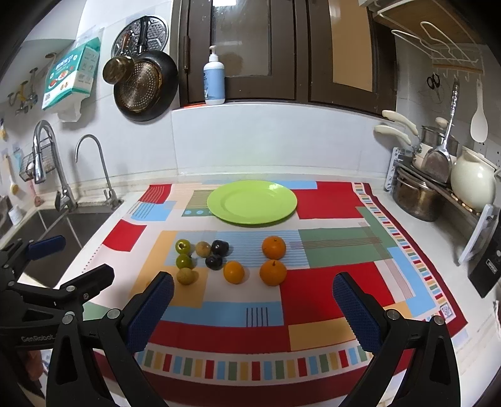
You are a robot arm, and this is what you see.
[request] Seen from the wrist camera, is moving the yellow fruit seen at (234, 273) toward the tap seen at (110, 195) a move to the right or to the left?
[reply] left
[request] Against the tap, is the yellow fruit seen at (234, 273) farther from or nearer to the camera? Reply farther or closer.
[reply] closer
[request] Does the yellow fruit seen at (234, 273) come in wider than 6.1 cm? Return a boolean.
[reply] false
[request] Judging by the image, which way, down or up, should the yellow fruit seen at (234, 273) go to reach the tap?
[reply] up
